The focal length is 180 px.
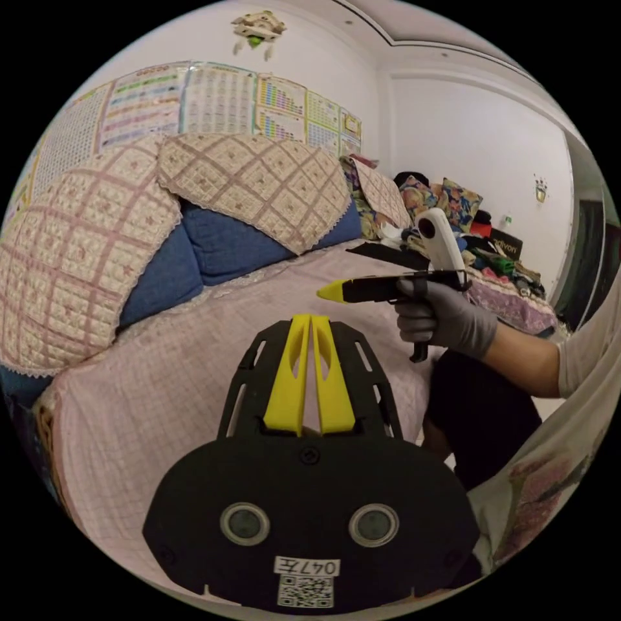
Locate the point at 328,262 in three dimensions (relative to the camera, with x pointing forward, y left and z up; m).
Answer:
(1.160, -0.099, 0.343)

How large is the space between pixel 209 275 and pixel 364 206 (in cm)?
176.4

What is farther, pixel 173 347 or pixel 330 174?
pixel 330 174

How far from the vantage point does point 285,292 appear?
2.740ft

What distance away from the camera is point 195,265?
80.1 cm

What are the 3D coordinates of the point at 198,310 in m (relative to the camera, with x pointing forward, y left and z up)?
(0.697, 0.495, 0.019)

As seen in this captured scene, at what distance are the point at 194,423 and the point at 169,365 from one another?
0.232m

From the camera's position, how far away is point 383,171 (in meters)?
2.669

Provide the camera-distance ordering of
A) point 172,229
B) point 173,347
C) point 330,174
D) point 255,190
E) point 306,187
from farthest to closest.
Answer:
point 330,174
point 306,187
point 255,190
point 172,229
point 173,347

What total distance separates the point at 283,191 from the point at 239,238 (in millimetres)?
440

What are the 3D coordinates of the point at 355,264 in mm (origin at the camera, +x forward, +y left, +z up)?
(1157, -280, 333)

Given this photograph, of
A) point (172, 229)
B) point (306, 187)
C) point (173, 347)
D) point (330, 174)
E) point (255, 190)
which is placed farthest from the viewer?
point (330, 174)

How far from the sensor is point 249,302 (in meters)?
0.756

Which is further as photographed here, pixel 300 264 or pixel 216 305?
pixel 300 264

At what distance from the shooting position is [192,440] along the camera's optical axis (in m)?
0.298

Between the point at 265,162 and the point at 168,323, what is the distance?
3.514 ft

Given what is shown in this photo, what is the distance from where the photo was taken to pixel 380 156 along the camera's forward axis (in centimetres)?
253.9

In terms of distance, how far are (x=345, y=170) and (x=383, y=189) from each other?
65.9 centimetres

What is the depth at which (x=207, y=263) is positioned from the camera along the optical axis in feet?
2.792

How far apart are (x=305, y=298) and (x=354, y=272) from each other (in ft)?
1.375

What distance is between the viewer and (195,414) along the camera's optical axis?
13.88 inches

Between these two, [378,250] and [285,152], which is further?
[378,250]

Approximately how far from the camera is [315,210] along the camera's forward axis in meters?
1.178
